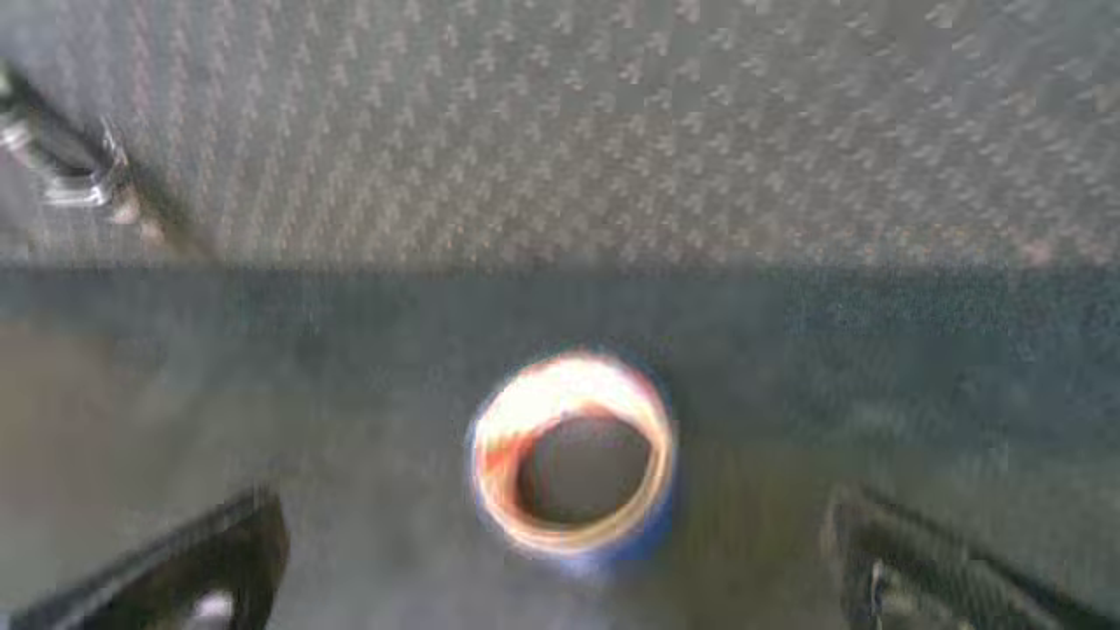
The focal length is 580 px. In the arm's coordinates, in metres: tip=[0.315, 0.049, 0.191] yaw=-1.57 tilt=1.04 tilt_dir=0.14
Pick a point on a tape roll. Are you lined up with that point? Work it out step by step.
Tape roll: pixel (581, 384)
Spot straight below the gripper: (656, 595)
Error right in the picture: about -0.028 m
Error up in the picture: about 0.092 m
Picture right, in the arm's axes = (cos(yaw), sin(yaw)) = (cos(-1.57), sin(-1.57)) = (0.001, -1.000)
Picture up, in the arm's axes = (-sin(yaw), cos(yaw)) = (1.000, 0.001)
Move = error right * picture right + error up * picture up = -0.028 * (0.001, -1.000) + 0.092 * (1.000, 0.001) = (0.092, 0.028) m
Goal = tip + move = (0.315, 0.049) + (0.092, 0.028) = (0.407, 0.077) m
Distance to move = sqrt(0.092^2 + 0.028^2) = 0.096 m
Lined up (within 0.02 m)? 0.096 >= 0.02, so no
